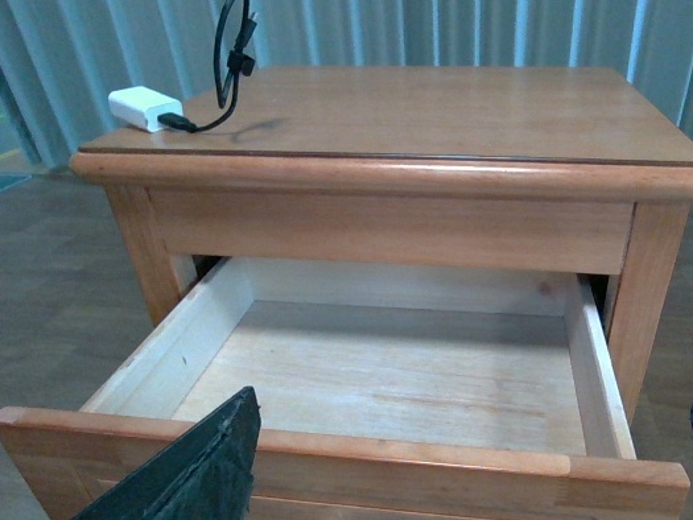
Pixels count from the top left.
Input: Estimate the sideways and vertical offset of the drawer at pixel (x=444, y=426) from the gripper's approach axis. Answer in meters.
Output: Aligning the claw with the drawer at pixel (x=444, y=426) in gripper coordinates takes 0.008 m to the right and 0.240 m down.
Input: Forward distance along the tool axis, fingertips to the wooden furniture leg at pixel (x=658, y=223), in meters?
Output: 0.275 m forward.
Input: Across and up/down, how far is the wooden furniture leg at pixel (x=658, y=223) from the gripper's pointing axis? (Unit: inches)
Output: The sideways and vertical offset from the gripper's axis to the wooden furniture leg at pixel (x=658, y=223) is 6.4 in to the right and 3.3 in down.
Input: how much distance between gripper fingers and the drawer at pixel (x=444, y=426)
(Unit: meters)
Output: The fingertips are 0.332 m from the drawer at pixel (x=444, y=426).
